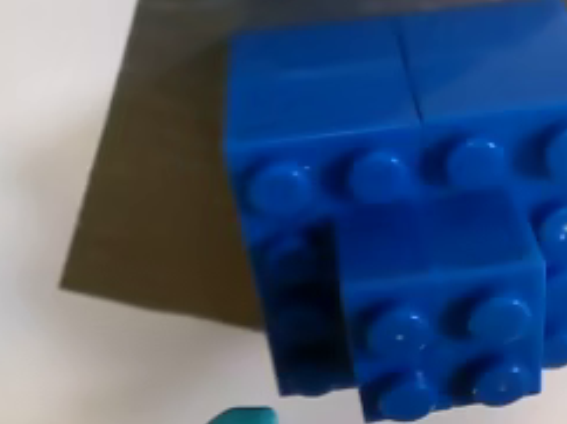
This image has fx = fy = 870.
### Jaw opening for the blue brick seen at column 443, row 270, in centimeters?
1.4 centimeters

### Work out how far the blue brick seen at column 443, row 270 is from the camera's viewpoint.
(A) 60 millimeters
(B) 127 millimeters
A

